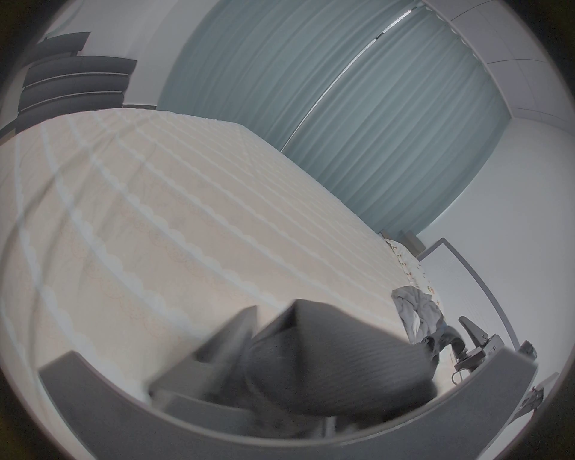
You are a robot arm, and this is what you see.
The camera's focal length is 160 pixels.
From where the picture was taken, point (243, 293) is about 18 centimetres away.
Point (168, 118) lies at a distance from point (290, 299) of about 64 centimetres.
Point (366, 171) has a depth from the camera of 126 centimetres.
Point (203, 197) appears at a camera distance of 24 centimetres.
Measured from the camera, point (244, 116) is 119 centimetres away.
Point (290, 299) lies at roughly 21 centimetres from the camera.
